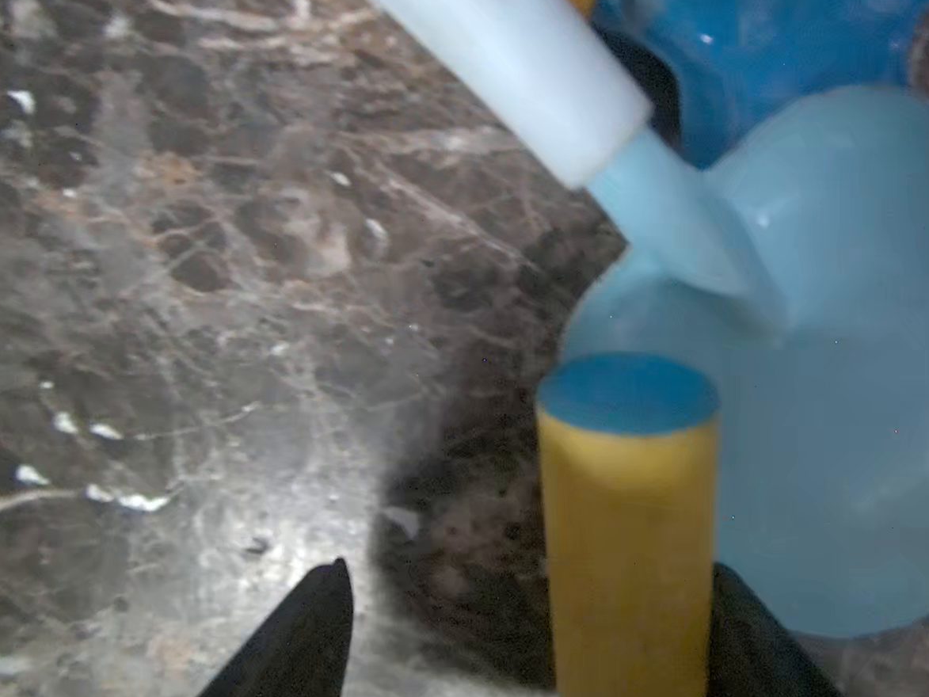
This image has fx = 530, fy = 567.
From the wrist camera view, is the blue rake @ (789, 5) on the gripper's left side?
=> no
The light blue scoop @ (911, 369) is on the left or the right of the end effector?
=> Right, judging by the image.
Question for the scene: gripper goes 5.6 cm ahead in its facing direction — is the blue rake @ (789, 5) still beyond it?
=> no
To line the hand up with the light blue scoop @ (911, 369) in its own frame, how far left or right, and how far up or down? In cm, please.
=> It's 6.5 cm to the right and 3.7 cm up.
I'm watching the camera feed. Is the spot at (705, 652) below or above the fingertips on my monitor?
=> In the photo, the spot at (705, 652) is below the fingertips.
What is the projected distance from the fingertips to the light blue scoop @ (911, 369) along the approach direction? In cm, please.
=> Still 1.0 cm.
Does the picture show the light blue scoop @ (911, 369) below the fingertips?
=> No.
